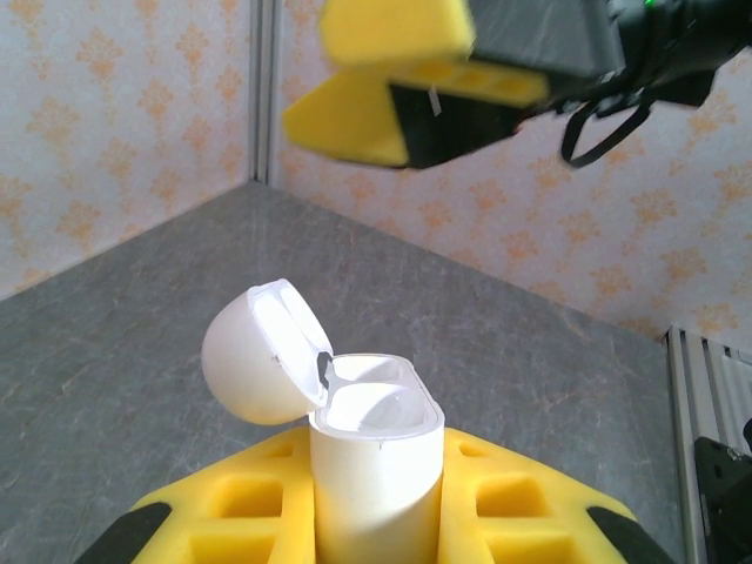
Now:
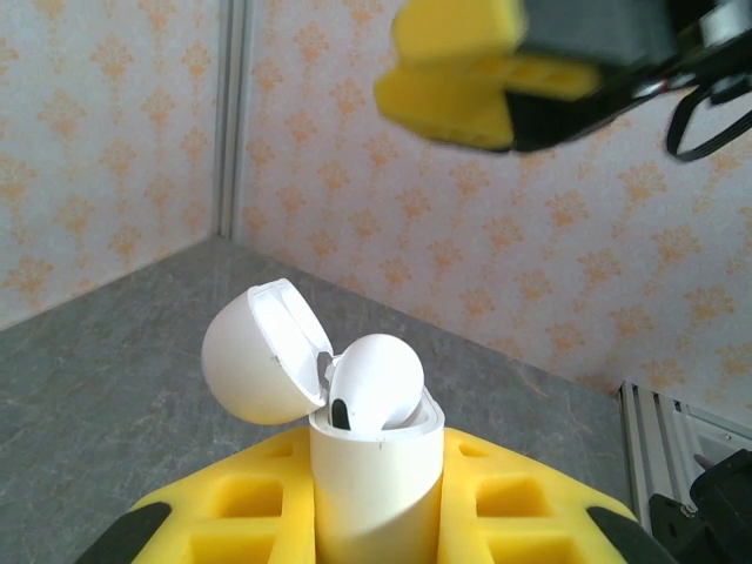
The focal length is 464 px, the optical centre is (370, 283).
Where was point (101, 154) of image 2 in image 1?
[139, 96]
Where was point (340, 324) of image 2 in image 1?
[380, 268]
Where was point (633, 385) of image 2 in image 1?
[681, 331]
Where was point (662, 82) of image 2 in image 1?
moved
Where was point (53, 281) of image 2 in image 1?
[101, 226]
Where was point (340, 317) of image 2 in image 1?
[380, 261]
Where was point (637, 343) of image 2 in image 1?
[688, 287]
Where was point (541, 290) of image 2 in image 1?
[587, 233]
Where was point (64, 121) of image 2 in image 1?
[101, 62]
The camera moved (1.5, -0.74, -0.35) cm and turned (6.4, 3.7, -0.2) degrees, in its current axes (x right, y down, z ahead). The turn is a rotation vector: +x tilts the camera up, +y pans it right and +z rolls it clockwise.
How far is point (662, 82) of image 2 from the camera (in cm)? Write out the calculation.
Match in image 1: it moved, so can't triangulate
Depth: about 15.6 cm
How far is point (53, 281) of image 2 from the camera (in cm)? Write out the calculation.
Match in image 1: (101, 226)
Lens distortion: small
Corrected for the turn = (101, 226) rotated by (-6.4, -3.7, 0.2) degrees = (62, 276)
Shift in x = 62 - 53 = 9 px, too small to triangulate
Depth: about 59.6 cm
